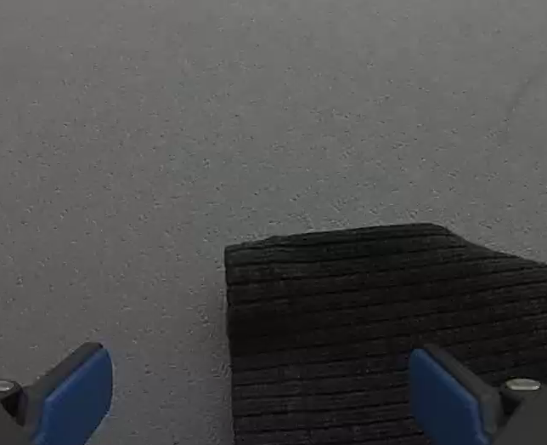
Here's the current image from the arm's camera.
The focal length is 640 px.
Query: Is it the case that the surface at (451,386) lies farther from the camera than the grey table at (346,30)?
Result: no
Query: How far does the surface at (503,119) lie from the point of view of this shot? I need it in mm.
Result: 233 mm
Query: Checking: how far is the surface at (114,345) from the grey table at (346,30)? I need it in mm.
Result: 160 mm
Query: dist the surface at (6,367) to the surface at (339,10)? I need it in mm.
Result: 197 mm
